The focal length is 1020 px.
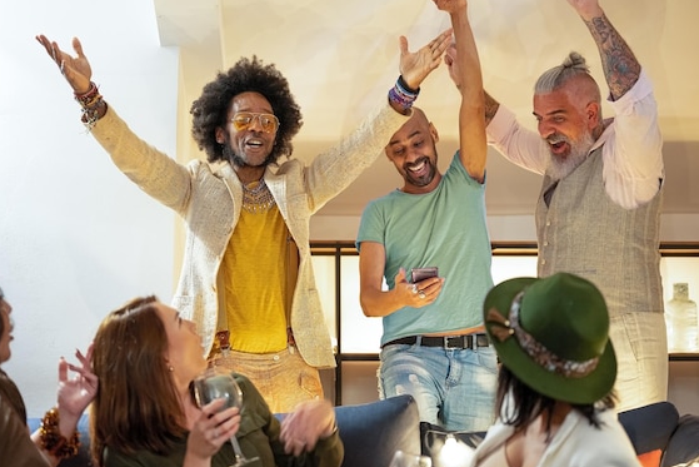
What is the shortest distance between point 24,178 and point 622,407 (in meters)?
2.34

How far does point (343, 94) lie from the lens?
452 centimetres

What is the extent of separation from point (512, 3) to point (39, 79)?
188 centimetres

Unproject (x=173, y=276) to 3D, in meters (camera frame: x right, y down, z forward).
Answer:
(-0.67, 0.16, 3.91)

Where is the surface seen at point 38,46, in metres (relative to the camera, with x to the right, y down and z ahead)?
(-1.22, -0.73, 3.99)

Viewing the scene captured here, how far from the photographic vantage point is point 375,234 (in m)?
3.49

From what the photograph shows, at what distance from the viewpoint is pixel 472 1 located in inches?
159

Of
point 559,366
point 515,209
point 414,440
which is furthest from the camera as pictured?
point 515,209

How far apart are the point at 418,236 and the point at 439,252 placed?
0.31 feet

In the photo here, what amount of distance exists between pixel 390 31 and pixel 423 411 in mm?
1712

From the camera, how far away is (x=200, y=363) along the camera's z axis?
2516 millimetres

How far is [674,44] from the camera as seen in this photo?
4207 mm

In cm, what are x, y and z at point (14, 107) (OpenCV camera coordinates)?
(-129, -49, 395)

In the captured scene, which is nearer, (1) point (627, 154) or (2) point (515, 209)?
(1) point (627, 154)

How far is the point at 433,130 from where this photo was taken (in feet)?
11.6

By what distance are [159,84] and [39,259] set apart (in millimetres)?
816

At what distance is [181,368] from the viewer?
245 cm

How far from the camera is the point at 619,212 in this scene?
3.22 metres

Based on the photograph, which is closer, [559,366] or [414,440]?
[559,366]

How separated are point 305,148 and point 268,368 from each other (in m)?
1.75

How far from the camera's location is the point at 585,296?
1852 millimetres

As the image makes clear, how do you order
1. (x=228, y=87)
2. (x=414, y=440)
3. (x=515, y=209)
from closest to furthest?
(x=414, y=440)
(x=228, y=87)
(x=515, y=209)
